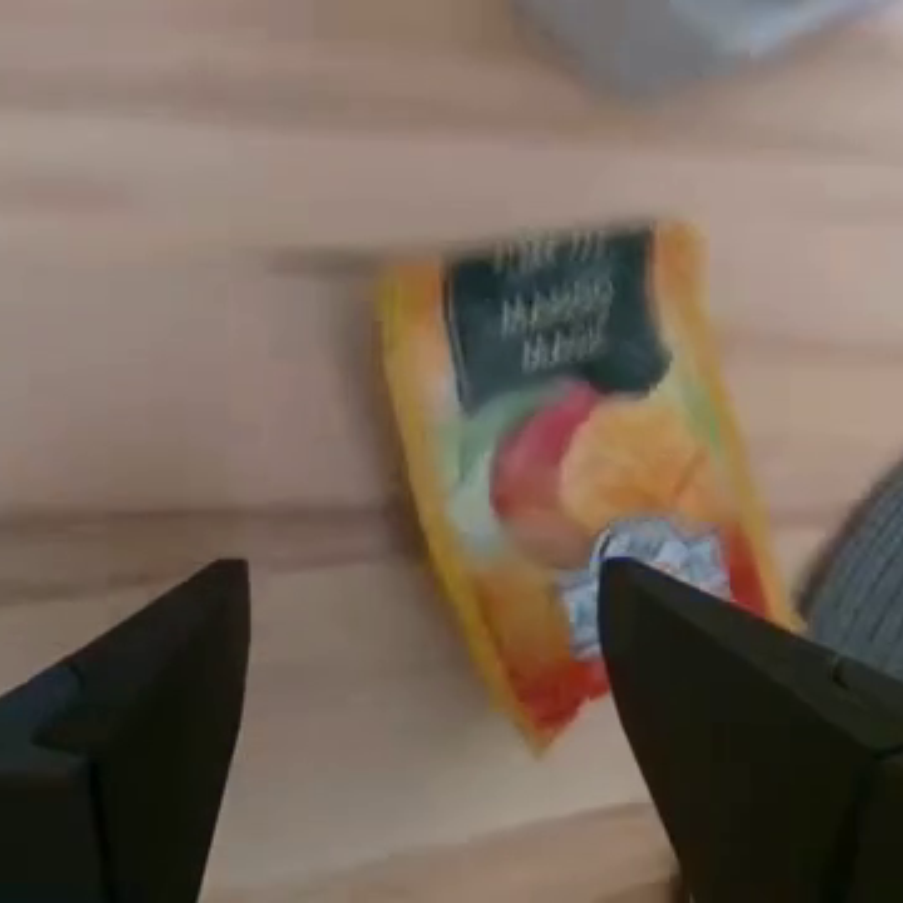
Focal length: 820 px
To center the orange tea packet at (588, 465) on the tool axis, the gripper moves 0.03 metres to the right and 0.01 metres up.
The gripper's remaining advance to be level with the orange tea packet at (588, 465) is 0.03 metres.
